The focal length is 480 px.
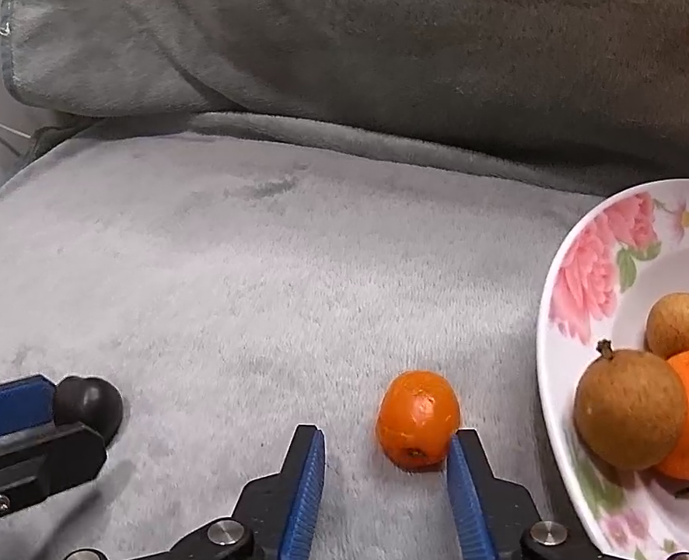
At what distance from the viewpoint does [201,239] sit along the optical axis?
212 mm

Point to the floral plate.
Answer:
(603, 266)

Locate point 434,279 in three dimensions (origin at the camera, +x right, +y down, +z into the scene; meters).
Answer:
(0.033, 0.000, 0.174)

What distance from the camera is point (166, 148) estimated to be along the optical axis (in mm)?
283

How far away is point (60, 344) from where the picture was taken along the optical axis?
0.18 metres

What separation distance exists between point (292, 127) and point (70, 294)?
148mm

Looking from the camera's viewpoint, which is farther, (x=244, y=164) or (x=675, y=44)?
(x=244, y=164)

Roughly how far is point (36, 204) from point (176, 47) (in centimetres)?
13.8

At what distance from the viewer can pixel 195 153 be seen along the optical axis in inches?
10.64

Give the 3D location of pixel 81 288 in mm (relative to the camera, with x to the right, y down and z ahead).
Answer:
(-127, 2, 206)

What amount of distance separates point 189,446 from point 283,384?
3.8 centimetres

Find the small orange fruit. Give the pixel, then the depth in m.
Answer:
(418, 419), 0.118 m

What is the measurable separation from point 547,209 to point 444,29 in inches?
3.50

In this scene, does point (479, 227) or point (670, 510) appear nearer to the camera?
point (670, 510)

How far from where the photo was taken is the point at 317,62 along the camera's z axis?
22.6 centimetres

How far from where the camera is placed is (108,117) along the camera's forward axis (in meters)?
0.30

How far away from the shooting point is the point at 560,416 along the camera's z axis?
0.10 m

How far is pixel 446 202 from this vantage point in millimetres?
205

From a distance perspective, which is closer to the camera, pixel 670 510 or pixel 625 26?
pixel 670 510
